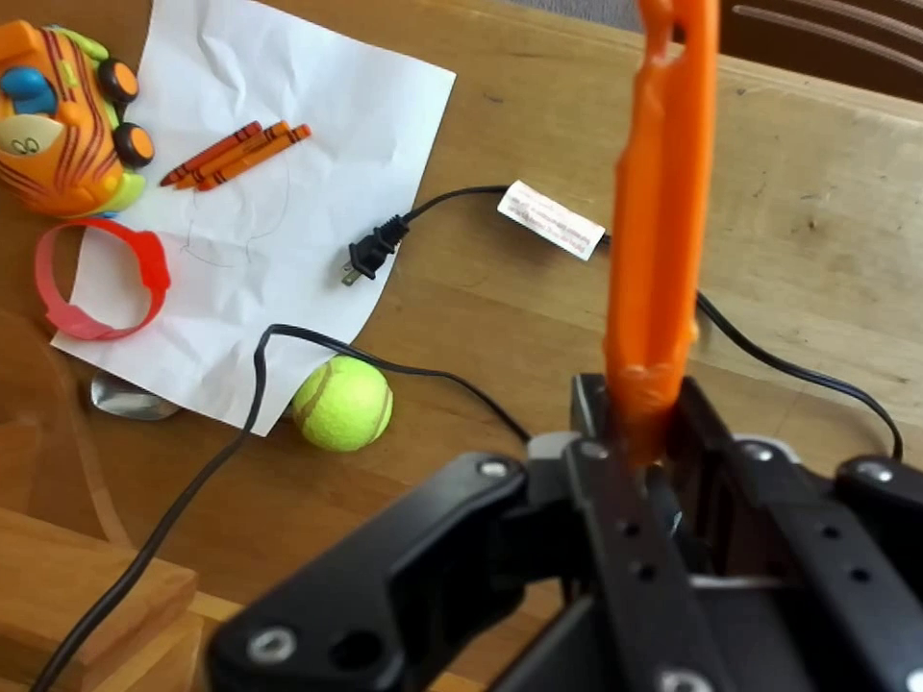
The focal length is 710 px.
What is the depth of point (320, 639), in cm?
8.4
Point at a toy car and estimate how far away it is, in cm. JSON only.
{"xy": [59, 140], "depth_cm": 43.7}
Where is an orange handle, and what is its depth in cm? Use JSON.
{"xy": [665, 160], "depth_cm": 13.1}
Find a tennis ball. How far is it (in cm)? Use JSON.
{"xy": [345, 400], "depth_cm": 44.1}
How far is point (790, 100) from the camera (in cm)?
44.1
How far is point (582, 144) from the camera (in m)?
0.46
